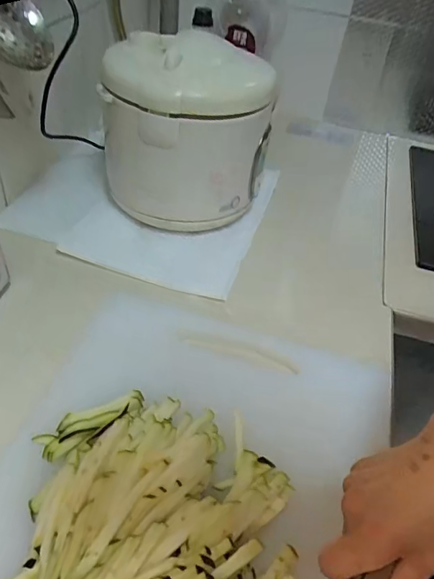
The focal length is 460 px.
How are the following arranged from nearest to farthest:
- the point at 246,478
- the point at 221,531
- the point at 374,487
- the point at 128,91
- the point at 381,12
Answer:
the point at 374,487 < the point at 221,531 < the point at 246,478 < the point at 128,91 < the point at 381,12

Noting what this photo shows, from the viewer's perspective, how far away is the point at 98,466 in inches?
13.78

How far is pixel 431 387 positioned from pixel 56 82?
86.5 centimetres

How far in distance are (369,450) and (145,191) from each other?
42.3cm

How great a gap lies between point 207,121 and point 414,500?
44.4 centimetres

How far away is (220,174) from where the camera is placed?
583 mm

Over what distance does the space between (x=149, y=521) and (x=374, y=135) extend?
91.6 centimetres

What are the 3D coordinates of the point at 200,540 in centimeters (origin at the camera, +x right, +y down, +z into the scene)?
(-1.2, 18.3, 33.8)

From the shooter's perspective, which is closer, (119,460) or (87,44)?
(119,460)

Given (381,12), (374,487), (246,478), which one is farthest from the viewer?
(381,12)

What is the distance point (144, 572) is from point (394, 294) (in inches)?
17.79

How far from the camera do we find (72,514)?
33.1 cm

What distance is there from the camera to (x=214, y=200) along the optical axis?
0.620 metres

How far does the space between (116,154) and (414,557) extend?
0.561 m

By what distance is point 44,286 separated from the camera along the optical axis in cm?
58.5

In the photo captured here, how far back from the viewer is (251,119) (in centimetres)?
57.9

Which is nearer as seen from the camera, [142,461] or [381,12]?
[142,461]

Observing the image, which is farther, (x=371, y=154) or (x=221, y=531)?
(x=371, y=154)

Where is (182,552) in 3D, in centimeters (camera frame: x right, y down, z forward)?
(-2.4, 18.8, 33.2)

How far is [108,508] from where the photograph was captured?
0.338m

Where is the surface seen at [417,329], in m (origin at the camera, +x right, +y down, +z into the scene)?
(0.266, 0.053, 0.617)

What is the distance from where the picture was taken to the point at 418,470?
0.971 feet

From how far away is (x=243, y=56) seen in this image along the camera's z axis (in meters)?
0.659
